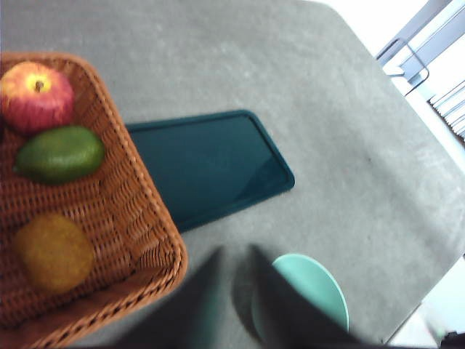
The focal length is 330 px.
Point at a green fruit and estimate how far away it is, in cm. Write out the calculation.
Position in the image: (63, 154)
Endpoints: (49, 130), (66, 181)
Apparent span = sqrt((66 - 49)^2 + (181 - 130)^2) = 54 px
Actual span ≈ 5.3 cm
Distance from the camera = focal length * actual span / apparent span = 330 * 5.3 / 54 = 32.4 cm
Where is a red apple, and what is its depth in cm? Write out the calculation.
Position in the image: (38, 96)
Endpoints: (25, 62), (45, 129)
Apparent span = sqrt((45 - 25)^2 + (129 - 62)^2) = 70 px
Actual span ≈ 6.9 cm
Distance from the camera = focal length * actual span / apparent span = 330 * 6.9 / 70 = 32.5 cm
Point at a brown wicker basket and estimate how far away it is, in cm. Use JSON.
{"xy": [115, 203], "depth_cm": 35.9}
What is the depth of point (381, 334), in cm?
47.2
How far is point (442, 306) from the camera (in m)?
0.565
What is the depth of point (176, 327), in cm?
7.3
